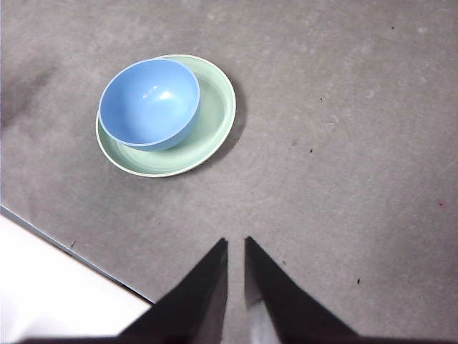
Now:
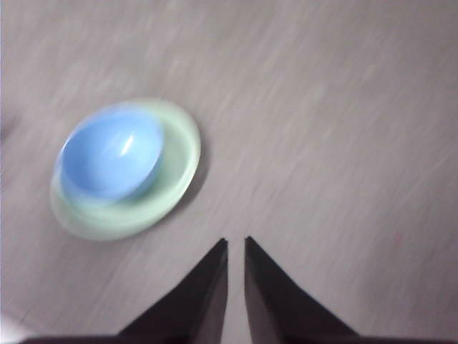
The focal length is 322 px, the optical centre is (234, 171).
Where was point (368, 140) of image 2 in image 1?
[414, 102]
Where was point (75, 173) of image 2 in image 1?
[115, 118]
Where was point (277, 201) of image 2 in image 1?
[312, 159]
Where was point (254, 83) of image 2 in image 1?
[296, 36]
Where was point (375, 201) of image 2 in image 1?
[415, 165]
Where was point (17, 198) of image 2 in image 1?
[59, 140]
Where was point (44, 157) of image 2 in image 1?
[84, 102]
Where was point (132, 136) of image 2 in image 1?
[169, 84]
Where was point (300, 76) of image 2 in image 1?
[345, 30]
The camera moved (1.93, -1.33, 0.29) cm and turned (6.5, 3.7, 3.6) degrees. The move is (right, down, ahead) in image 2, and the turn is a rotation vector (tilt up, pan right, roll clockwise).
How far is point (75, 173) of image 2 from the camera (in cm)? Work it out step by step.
Match in image 1: (115, 118)
Lens distortion: small
With the camera's turn undone = (115, 118) rotated by (-6.5, -3.7, -3.6) degrees = (90, 162)
Disparity in x = 90 − 75 = 15 px
Pixels from centre = 90 − 234 = -144 px
Depth = (focal length × move right − pixels from centre × move ahead) / disparity = (322 × 1.93 − (-144) × 0.29) / 15 = (621.46 − (-41.76)) / 15 = 663.22 / 15 = 44.2 cm
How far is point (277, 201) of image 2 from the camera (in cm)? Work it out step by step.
Match in image 1: (312, 159)
Lens distortion: small
With the camera's turn undone = (312, 159) rotated by (-6.5, -3.7, -3.6) degrees = (291, 191)
Disparity in x = 291 − 277 = 14 px
Pixels from centre = 291 − 234 = 57 px
Depth = (focal length × move right − pixels from centre × move ahead) / disparity = (322 × 1.93 − 57 × 0.29) / 14 = (621.46 − 16.53) / 14 = 604.93 / 14 = 43.2 cm
